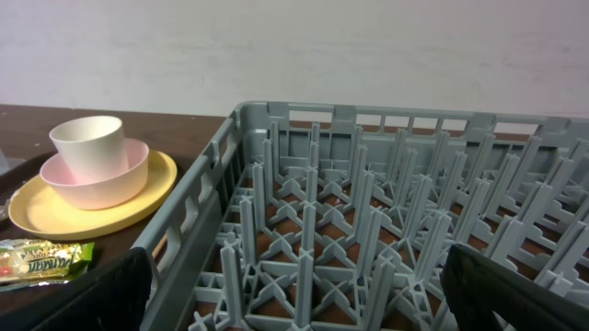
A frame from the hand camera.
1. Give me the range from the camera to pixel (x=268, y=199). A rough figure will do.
15 inches.
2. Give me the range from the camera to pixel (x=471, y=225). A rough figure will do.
12 inches.
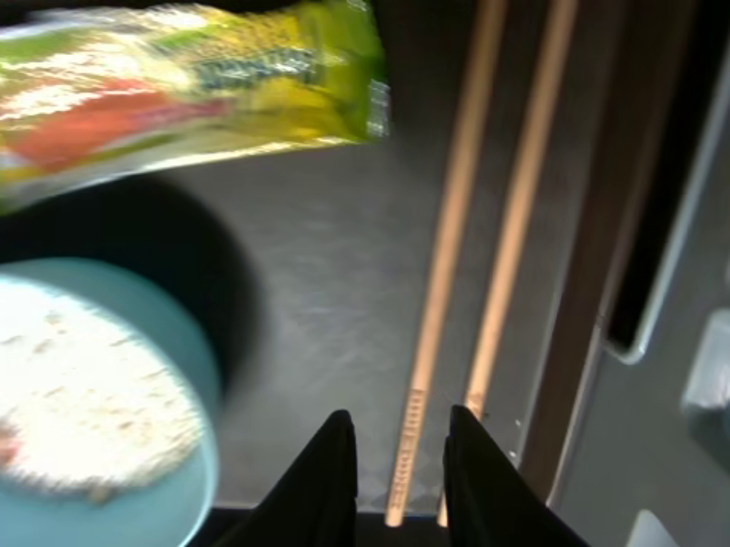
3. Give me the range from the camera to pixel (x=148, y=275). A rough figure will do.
7 inches.
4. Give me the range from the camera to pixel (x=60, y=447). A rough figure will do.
8 inches.
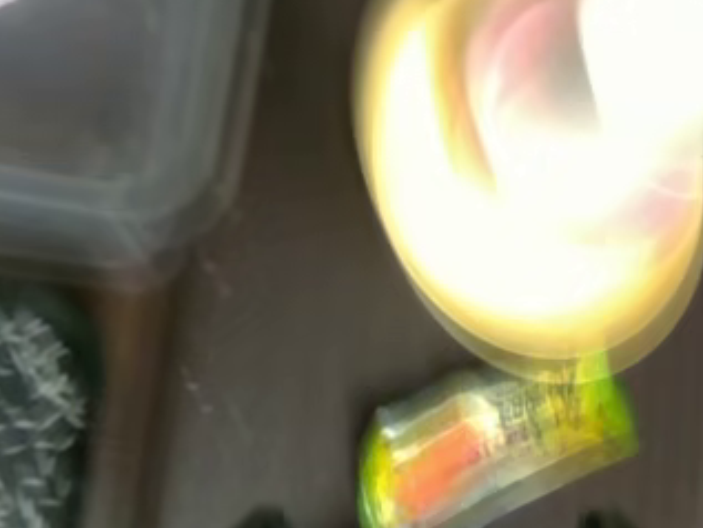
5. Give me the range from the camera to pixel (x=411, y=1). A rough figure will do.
12 inches.
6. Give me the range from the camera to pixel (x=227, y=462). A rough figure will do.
11 inches.
